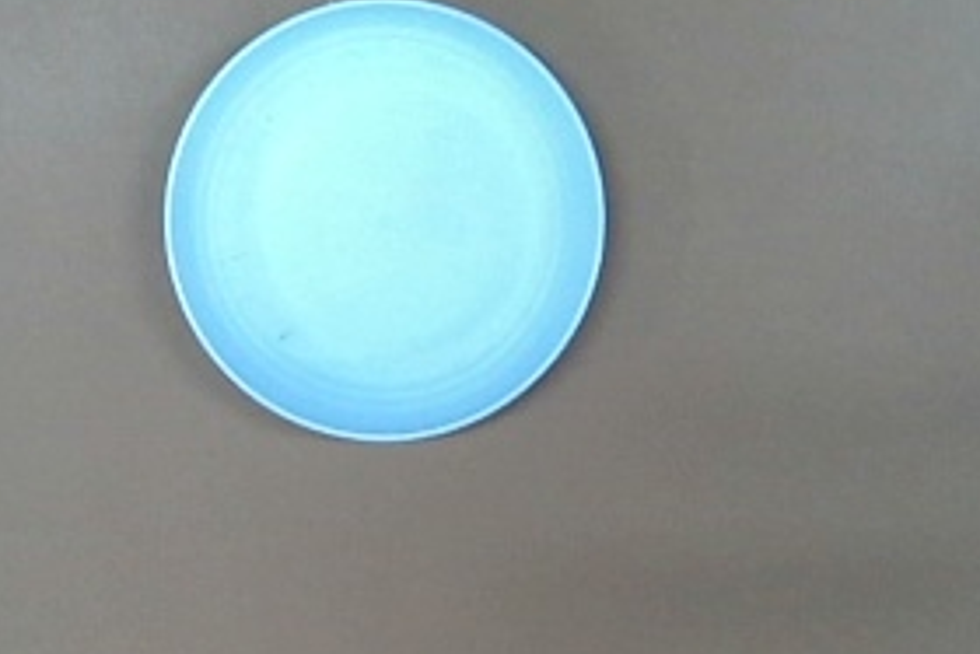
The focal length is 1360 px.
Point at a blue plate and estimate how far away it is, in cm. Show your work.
Position in the image: (383, 215)
Opposite edges: (166, 218), (603, 218)
Span in pixels = 603 - 166 = 437 px
Actual span ≈ 19.9 cm
Distance from the camera = focal length × actual span / span in pixels = 1360 × 19.9 / 437 = 61.9 cm
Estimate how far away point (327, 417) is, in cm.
63.9
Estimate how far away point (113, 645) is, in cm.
67.1
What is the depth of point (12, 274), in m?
0.645
